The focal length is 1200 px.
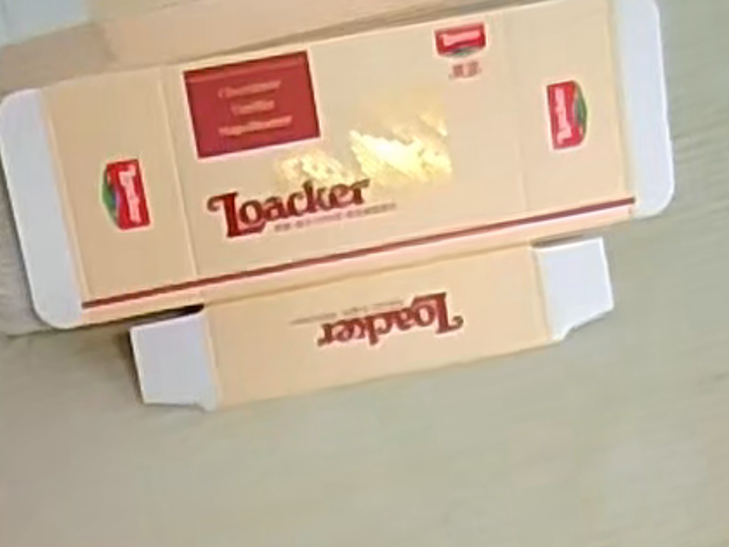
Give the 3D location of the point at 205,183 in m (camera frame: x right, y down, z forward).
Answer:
(-0.046, -0.026, 0.343)

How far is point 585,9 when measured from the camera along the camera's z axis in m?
0.359

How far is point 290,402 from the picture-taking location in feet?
1.171

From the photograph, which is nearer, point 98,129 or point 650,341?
point 98,129

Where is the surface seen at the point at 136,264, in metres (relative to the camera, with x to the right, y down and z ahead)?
(-0.066, -0.002, 0.343)

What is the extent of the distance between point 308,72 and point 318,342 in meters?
0.080

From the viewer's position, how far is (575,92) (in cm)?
36.3

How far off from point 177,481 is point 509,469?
0.315ft

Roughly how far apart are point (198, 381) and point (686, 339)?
149 millimetres

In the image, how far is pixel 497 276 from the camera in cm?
36.6

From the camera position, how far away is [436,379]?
0.363 metres

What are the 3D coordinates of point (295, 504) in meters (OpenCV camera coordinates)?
(-0.020, 0.066, 0.341)

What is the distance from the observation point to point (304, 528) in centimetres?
33.7

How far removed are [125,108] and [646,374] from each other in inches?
6.83

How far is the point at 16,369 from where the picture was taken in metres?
0.354

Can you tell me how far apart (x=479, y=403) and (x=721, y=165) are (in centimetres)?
12.0

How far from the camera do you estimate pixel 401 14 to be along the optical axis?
0.347 meters

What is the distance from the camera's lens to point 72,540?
1.085ft

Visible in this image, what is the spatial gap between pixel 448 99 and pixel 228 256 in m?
0.079
